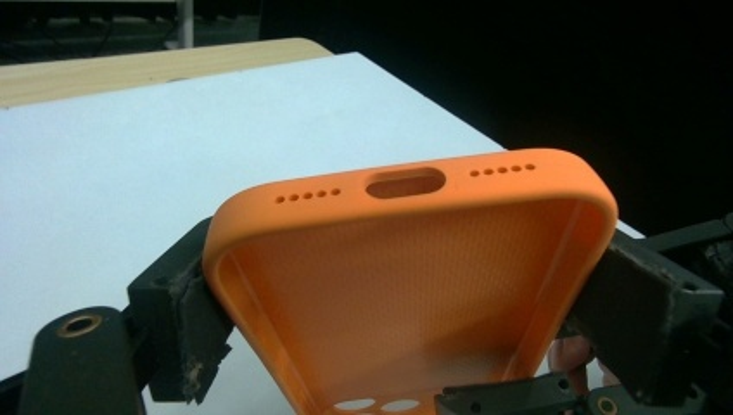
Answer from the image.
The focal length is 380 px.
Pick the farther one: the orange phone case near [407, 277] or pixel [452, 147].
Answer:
pixel [452, 147]
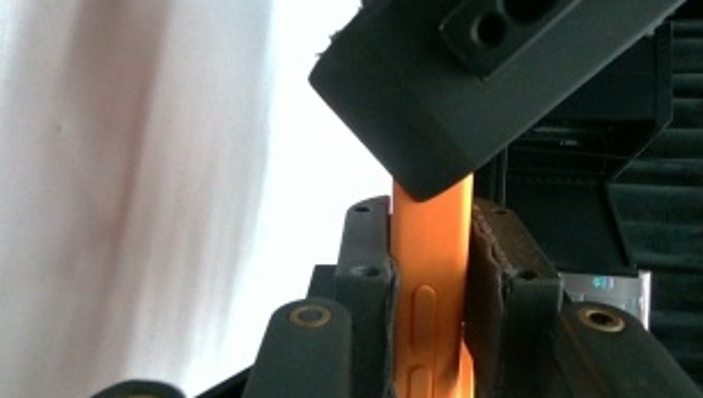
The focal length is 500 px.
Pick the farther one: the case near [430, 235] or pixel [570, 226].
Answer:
pixel [570, 226]
